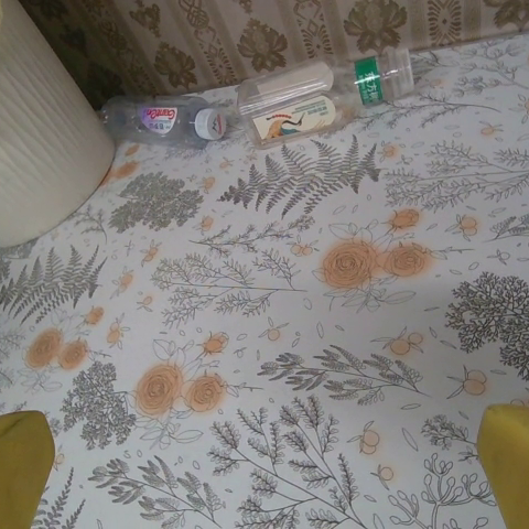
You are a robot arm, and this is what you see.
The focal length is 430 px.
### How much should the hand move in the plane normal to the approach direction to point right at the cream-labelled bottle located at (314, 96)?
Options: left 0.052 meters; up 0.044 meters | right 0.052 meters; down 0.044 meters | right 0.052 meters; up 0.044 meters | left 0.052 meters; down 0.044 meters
right 0.052 meters; up 0.044 meters

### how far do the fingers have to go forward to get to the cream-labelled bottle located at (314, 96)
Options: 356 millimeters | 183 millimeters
356 millimeters

